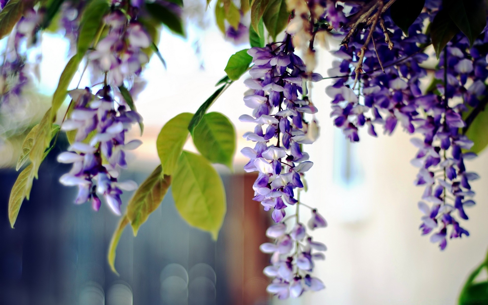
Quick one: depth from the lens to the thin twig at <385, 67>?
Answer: 380 mm.
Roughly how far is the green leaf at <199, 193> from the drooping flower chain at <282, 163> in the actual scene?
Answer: Just about 89 mm.
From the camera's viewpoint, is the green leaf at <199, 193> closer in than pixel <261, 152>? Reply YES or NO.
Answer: NO
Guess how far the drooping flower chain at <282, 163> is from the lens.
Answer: Maybe 323 mm.
